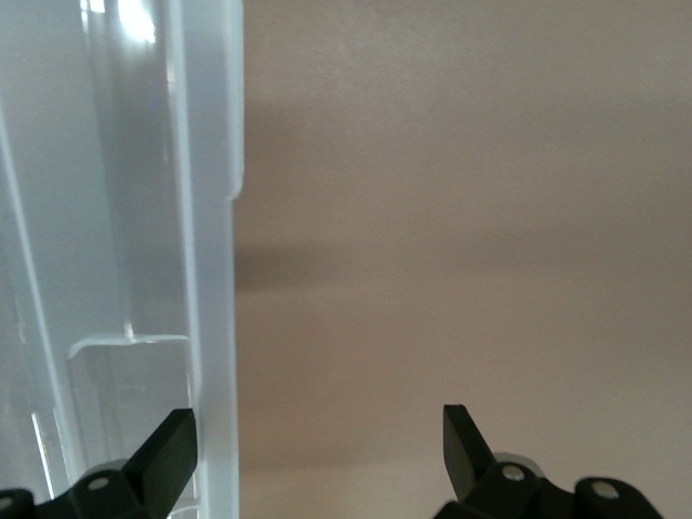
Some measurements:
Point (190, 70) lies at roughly 138 mm from the camera.
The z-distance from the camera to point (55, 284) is 279 mm.
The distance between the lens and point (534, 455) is 444 mm.
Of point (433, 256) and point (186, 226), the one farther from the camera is point (433, 256).
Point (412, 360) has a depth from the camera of 372 mm.
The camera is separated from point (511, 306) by 367 mm.
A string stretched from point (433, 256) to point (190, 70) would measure 240 mm.
